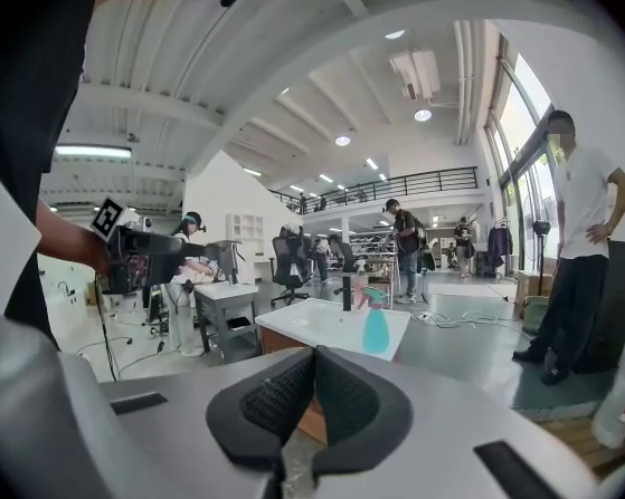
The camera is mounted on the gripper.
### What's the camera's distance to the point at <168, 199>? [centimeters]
Maybe 417.5 centimeters.

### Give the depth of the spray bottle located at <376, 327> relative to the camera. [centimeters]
That's 45.9 centimeters.

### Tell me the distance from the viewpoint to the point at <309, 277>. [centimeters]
Roughly 251.1 centimeters.

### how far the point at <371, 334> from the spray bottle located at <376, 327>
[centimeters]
It's about 2.7 centimeters.

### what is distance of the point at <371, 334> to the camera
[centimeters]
46.3 centimeters.

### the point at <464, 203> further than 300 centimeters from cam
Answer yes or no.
Yes

